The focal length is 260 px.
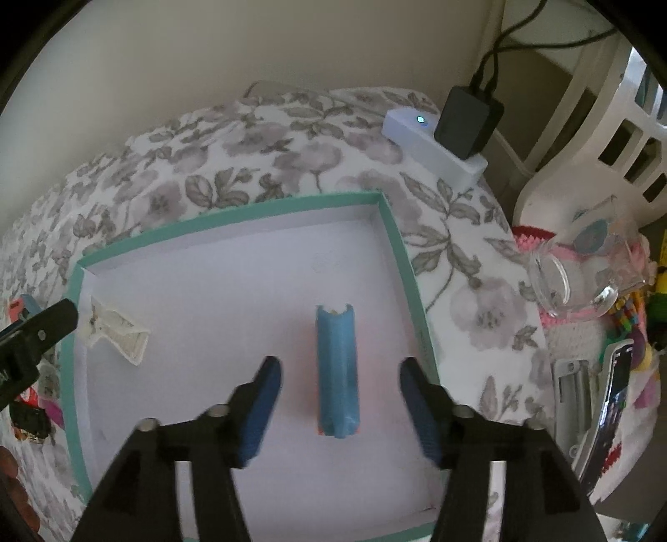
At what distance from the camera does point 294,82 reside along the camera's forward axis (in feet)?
0.978

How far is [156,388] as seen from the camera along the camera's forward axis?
145 millimetres

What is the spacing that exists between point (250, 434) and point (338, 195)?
0.514ft

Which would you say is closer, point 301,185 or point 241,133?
point 301,185

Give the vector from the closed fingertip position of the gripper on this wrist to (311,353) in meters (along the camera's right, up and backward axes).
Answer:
(-0.018, -0.002, -0.031)

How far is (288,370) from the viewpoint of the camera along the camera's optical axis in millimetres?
156

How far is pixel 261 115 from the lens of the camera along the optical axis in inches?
10.23

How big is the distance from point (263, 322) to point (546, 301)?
0.824 ft

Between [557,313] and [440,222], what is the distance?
154mm

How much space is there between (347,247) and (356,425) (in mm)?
124

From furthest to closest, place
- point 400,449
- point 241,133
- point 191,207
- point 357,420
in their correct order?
point 241,133
point 191,207
point 400,449
point 357,420

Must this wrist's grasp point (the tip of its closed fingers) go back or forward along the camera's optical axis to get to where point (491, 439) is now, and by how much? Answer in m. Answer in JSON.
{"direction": "back", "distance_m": 0.074}

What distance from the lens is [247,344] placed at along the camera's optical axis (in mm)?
161

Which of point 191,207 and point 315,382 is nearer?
point 315,382

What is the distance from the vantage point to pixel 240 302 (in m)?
0.171

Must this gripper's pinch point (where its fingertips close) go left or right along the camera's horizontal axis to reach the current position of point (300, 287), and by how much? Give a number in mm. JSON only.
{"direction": "left", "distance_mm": 27}

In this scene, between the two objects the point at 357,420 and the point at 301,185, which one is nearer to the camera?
the point at 357,420

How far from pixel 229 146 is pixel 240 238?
139 millimetres

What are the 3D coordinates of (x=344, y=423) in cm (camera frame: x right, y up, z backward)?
(0.3, -6.0, -10.8)

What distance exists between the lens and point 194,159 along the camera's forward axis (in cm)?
22.9

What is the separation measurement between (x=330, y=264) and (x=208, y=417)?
13.4cm

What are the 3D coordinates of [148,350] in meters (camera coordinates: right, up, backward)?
(-0.145, -0.043, -0.154)

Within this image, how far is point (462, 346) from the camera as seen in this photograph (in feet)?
0.545

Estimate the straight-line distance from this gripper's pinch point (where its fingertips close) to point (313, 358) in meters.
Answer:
0.035

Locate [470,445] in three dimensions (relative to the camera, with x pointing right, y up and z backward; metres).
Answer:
(0.036, -0.042, -0.055)

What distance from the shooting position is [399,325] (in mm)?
169

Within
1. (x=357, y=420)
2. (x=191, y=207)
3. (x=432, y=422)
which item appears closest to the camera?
(x=432, y=422)
